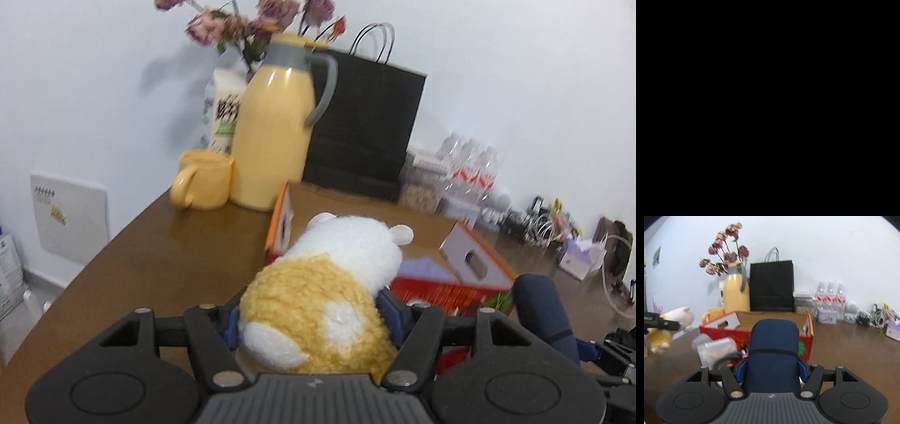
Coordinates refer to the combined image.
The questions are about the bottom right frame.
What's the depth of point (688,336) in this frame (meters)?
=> 0.425 m
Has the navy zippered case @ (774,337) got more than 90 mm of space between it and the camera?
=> yes
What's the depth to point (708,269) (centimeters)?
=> 53.7 cm
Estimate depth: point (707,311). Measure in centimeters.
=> 55.7 cm
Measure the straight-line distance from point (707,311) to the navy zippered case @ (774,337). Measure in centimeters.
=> 56.6 cm
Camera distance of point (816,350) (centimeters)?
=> 32.4 cm
